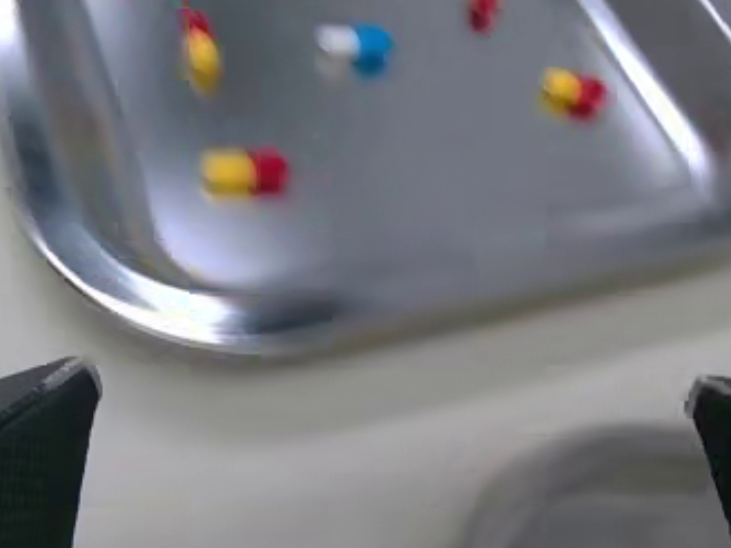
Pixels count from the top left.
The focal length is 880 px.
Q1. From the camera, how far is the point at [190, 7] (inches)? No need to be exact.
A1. About 10 in

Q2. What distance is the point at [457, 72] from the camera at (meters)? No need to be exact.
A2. About 0.25 m

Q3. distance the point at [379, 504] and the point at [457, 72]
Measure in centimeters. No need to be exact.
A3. About 13 cm

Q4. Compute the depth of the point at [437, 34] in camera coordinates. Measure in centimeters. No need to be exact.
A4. About 26 cm

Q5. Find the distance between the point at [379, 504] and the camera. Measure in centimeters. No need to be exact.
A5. About 17 cm

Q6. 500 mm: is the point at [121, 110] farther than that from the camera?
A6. Nope

